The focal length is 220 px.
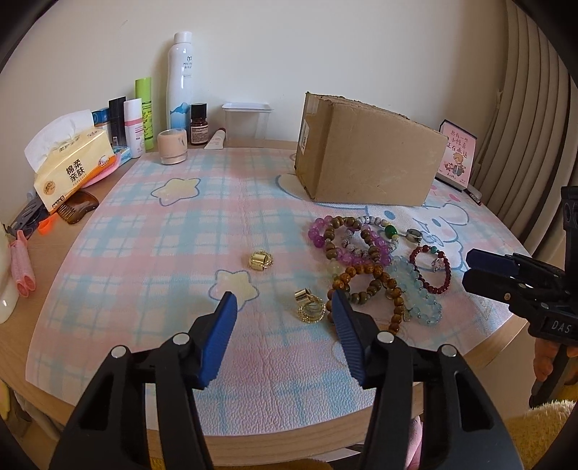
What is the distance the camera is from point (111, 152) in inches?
8.92

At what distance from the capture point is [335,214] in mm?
239

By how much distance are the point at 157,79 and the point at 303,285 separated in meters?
0.474

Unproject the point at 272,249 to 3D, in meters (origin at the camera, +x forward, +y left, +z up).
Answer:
(0.183, 0.011, -0.005)

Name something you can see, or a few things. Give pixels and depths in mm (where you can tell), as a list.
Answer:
- gold ring [261,260]
- cardboard box [365,156]: 214 mm
- tissue pack [72,163]
- comb [78,206]

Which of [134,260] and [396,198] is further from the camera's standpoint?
[396,198]

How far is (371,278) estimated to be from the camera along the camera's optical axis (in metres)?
0.170

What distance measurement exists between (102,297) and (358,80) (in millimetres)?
569

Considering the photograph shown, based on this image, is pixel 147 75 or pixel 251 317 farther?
pixel 147 75

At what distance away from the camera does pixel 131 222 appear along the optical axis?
183 millimetres

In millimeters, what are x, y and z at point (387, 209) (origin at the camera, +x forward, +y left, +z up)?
(266, -131, 43)

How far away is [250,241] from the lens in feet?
0.609

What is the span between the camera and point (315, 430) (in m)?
0.086

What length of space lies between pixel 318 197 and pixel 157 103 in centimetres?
39.5

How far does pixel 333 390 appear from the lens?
0.338 feet

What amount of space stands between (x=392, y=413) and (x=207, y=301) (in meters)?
0.126

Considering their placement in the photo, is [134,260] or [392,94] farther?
[392,94]

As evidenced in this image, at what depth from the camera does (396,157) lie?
0.220 meters
